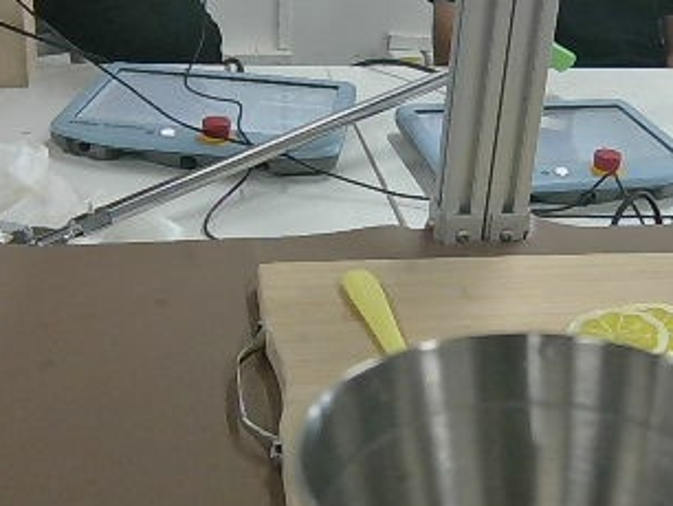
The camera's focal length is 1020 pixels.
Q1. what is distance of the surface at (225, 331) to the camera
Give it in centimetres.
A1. It's 60.7 cm away.

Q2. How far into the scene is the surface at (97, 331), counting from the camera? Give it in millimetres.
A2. Roughly 602 mm.

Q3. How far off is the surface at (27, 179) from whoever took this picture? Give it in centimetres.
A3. The depth is 94.1 cm.

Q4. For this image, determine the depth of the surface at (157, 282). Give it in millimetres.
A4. It's roughly 652 mm from the lens.

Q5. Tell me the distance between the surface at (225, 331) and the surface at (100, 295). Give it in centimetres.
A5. It comes to 8.5 cm.

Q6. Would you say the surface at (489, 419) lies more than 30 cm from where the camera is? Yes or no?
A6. no

